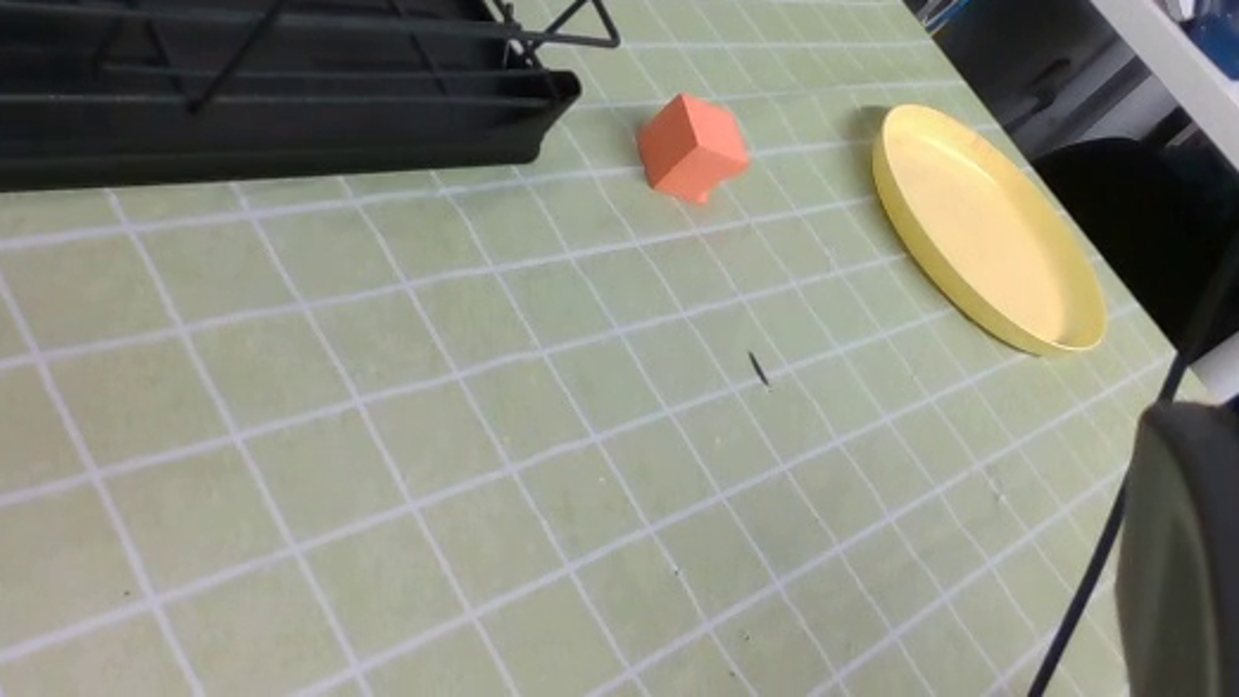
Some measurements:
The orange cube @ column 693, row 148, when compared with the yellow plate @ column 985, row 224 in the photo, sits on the left.
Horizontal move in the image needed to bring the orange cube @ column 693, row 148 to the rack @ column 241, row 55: left.
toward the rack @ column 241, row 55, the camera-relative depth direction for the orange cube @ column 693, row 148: closer
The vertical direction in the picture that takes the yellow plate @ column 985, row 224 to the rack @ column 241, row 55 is up.
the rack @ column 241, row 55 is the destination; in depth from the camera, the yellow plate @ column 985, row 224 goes closer
